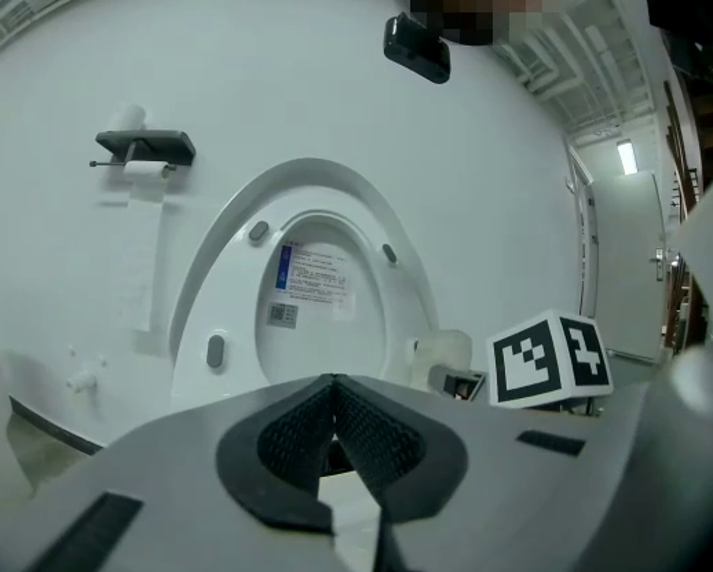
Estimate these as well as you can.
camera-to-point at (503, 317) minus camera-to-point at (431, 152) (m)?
0.202 m.
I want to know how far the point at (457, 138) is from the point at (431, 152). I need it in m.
0.204 m.
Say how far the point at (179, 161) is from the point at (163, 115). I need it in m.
0.197 m.
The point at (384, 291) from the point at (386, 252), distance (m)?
0.069 m.
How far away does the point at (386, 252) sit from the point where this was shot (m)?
0.366 m.
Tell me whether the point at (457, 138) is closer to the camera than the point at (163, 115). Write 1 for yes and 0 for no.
0
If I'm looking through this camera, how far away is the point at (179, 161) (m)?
0.369 m.
